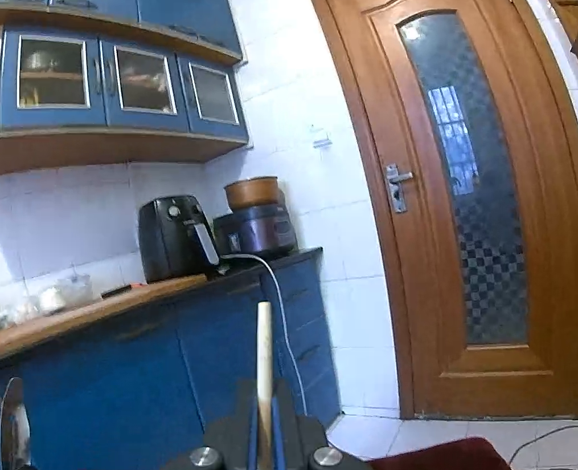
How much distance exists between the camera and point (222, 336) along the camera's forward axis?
3.124ft

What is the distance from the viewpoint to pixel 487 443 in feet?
1.028

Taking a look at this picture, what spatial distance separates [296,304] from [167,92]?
0.954 metres

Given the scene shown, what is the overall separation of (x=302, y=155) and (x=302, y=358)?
0.835 meters

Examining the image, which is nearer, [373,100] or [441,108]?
[441,108]

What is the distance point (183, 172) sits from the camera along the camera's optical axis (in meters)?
1.628

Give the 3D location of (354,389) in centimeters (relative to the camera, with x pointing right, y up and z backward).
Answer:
(30.8, -68.3, -145.0)

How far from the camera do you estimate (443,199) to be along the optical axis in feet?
3.929

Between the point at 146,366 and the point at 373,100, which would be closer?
the point at 146,366

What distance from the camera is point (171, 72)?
1.237 meters

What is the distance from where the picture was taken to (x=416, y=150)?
1229 mm

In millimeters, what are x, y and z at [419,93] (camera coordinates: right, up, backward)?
(496, 553, -1191)

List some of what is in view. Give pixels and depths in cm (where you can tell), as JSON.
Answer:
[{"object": "wooden door", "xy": [476, 189], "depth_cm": 113.1}, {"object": "pale chopstick", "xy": [264, 355]}]

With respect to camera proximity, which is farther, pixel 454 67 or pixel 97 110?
pixel 454 67

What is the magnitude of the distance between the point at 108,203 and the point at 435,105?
130.2 cm

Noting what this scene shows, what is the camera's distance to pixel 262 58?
151.5cm

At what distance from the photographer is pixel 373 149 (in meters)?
1.311

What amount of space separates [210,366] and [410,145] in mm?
1033
